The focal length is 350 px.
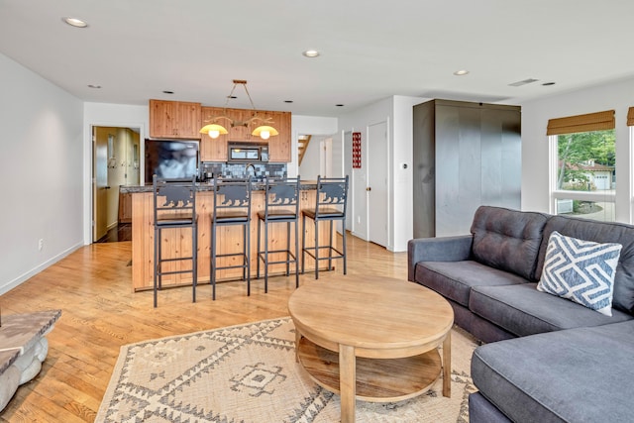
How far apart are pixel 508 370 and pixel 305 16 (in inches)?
102

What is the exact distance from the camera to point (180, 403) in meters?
1.75

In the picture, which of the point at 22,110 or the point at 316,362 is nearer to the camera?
the point at 316,362

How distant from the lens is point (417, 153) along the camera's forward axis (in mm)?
5359

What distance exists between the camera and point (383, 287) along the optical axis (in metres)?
2.18

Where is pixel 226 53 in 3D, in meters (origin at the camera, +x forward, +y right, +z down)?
(3.41, -0.89, -1.55)

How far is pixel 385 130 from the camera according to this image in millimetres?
5547

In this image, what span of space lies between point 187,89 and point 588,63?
496 centimetres

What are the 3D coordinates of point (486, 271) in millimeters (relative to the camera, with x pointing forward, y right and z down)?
(2600, 1280, 455)

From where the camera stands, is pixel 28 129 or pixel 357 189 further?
pixel 357 189

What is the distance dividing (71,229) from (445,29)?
556 cm

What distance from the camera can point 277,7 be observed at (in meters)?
2.48

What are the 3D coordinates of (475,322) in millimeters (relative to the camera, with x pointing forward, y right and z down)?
(2266, 1044, 728)

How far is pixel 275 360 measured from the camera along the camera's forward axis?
7.11 ft

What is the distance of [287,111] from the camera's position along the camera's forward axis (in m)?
6.55

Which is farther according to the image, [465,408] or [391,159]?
[391,159]

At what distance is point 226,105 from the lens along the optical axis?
5.95m

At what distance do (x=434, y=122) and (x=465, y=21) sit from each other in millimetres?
2368

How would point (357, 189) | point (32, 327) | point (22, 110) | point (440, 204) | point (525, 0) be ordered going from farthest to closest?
point (357, 189) → point (440, 204) → point (22, 110) → point (525, 0) → point (32, 327)

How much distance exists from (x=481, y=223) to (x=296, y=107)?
414 centimetres

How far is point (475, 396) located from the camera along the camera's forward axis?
1.41 m

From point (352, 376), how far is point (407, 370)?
0.42m

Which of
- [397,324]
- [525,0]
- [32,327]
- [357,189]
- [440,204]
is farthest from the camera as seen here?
[357,189]
